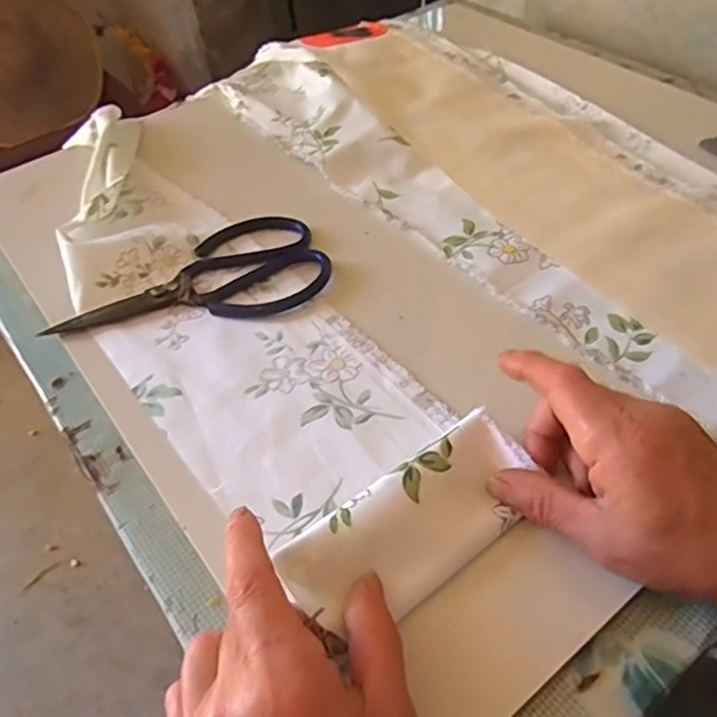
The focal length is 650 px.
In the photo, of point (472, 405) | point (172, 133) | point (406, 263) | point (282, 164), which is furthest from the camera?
point (172, 133)

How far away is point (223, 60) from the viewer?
1774 millimetres

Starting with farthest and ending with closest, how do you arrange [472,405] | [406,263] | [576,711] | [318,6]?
[318,6], [406,263], [472,405], [576,711]

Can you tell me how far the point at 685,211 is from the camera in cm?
49.1

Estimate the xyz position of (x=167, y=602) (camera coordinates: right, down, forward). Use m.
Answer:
(-0.098, 0.125, 0.334)

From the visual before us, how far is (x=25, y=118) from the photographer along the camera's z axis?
4.469 ft

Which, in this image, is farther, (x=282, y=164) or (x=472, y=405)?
(x=282, y=164)

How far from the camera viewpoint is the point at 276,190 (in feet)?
1.797

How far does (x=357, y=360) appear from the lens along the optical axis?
42.0 centimetres

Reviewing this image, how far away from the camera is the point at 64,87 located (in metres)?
1.361

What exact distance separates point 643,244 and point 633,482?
0.245 metres

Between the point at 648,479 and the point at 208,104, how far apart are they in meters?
0.565

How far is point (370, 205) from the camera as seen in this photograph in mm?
534

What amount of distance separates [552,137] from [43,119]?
120.4 cm

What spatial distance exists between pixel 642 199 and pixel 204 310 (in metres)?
0.345

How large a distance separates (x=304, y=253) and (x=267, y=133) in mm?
185

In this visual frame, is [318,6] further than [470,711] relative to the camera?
Yes

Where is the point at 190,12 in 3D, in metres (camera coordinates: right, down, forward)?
(-0.432, -0.891, 1.679)

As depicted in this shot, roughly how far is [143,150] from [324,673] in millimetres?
520

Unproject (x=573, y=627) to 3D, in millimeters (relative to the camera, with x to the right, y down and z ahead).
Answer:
(102, 128, 309)

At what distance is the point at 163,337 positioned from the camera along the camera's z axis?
44.6 cm

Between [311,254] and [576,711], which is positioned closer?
[576,711]

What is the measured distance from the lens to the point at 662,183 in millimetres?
519
